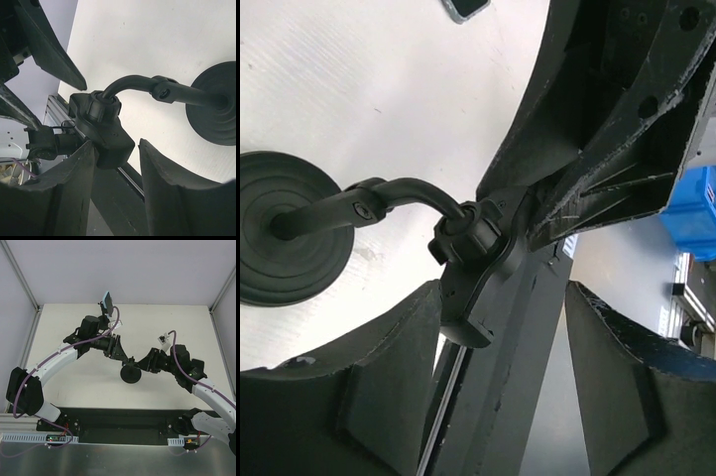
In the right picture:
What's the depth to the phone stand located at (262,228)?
27.9 cm.

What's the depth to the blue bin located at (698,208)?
71.5 cm.

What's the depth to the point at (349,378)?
6.5 cm.

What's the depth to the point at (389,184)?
17.7 cm.

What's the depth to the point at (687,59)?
14.0 cm.

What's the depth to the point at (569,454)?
52.0 cm.

